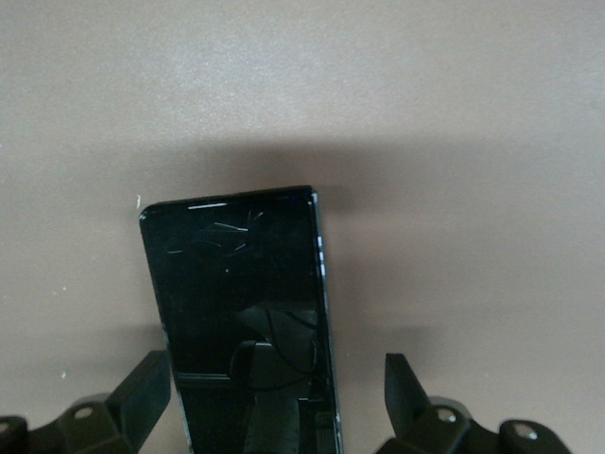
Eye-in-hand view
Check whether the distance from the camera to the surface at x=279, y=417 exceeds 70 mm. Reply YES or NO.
YES
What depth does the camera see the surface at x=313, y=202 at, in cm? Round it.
Roughly 14 cm from the viewpoint.
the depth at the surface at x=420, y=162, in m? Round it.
That's 0.15 m.
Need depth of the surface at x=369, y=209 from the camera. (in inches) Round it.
Depth: 6 in.
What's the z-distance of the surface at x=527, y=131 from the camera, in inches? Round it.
6 in from the camera.
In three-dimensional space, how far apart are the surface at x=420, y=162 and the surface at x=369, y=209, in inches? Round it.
1 in or so.
